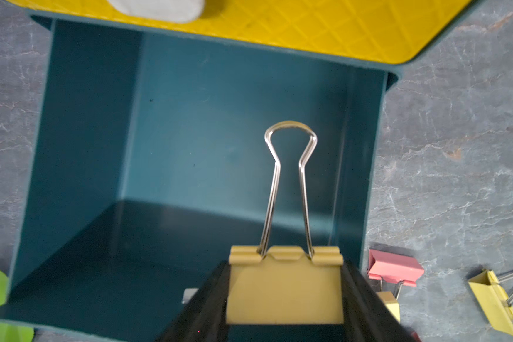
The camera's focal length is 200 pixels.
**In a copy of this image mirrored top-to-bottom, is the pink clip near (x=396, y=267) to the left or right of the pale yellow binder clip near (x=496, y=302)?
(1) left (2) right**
1

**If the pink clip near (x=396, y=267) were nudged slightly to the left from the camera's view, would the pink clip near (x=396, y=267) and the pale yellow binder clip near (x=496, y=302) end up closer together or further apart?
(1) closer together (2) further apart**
2

